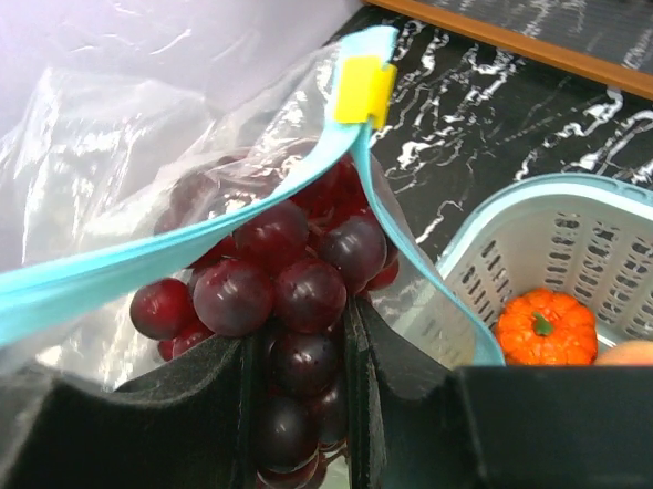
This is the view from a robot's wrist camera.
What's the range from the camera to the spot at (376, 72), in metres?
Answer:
~0.09 metres
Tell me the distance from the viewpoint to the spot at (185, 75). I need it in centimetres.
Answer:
~61 centimetres
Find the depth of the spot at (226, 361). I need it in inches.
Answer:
~3 inches
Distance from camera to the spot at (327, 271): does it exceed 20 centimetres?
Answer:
No
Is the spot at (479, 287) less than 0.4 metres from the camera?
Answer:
Yes
